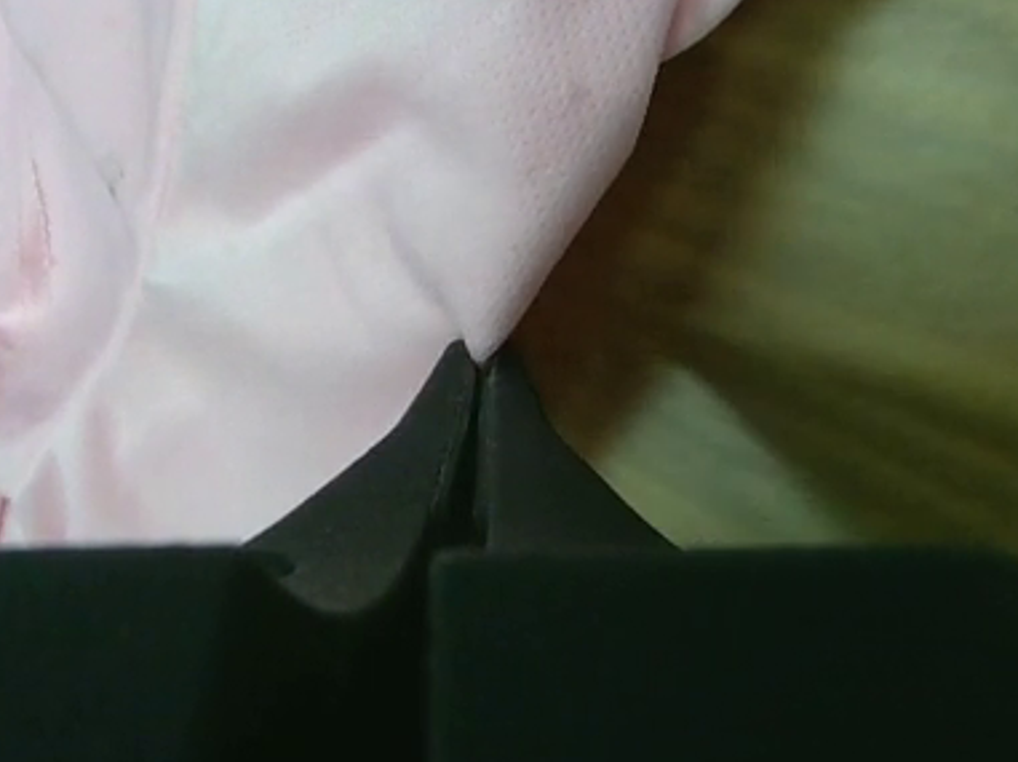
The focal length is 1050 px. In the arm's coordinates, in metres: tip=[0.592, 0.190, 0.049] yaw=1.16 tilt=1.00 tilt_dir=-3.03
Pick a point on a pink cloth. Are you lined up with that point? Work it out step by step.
Pink cloth: pixel (279, 49)
Where the gripper would land, going straight down: (583, 342)
Error right in the picture ≈ -0.035 m
Error up in the picture ≈ 0.047 m
Picture right, in the arm's axes = (cos(yaw), sin(yaw)) = (cos(1.16), sin(1.16)) = (0.399, 0.917)
Picture up, in the arm's axes = (-sin(yaw), cos(yaw)) = (-0.917, 0.399)
Move = error right × picture right + error up × picture up = -0.035 × (0.399, 0.917) + 0.047 × (-0.917, 0.399) = (-0.057, -0.013) m
Goal = tip + move = (0.592, 0.190) + (-0.057, -0.013) = (0.535, 0.177) m
Length of the move = √((-0.057)² + (-0.013)²) = 0.058 m
Lined up (within 0.02 m)? 0.058 ≥ 0.02, so no
